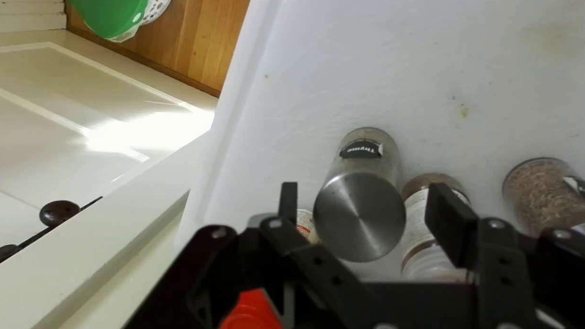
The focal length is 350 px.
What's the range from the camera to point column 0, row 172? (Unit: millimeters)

710 millimeters

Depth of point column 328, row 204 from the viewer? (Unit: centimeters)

16.7 centimeters

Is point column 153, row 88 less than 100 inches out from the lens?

yep

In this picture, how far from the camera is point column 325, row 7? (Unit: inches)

8.8 inches

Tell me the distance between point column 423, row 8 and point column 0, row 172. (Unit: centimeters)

84.1 centimeters

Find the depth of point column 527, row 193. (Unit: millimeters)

204 millimeters

